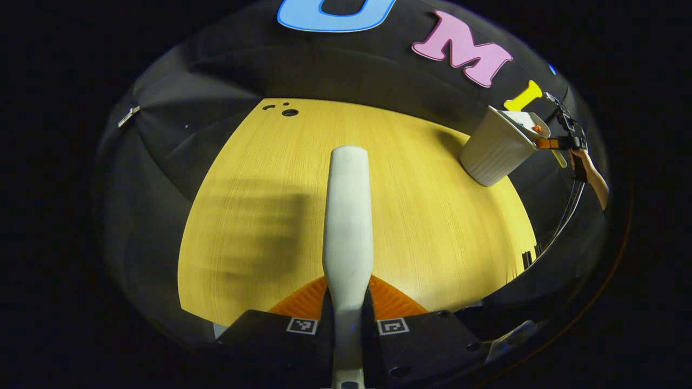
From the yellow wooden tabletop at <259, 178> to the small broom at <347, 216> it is 285 mm.
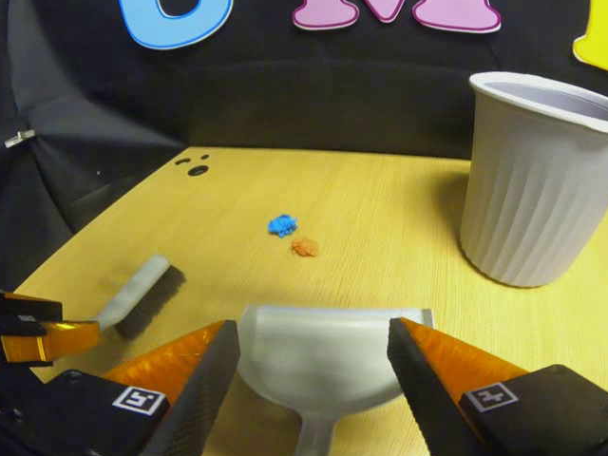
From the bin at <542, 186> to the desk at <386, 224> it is 252 mm.
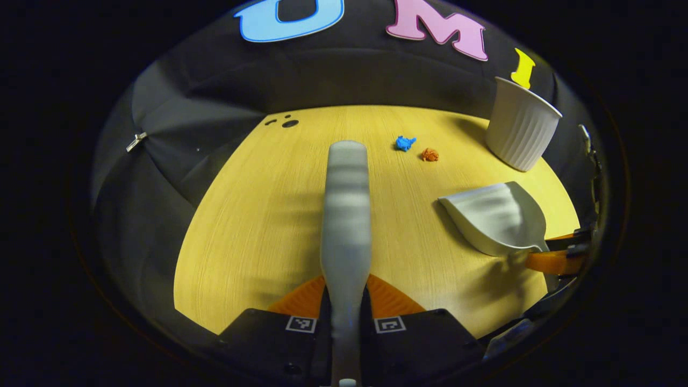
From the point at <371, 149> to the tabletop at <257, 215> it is 275 mm.
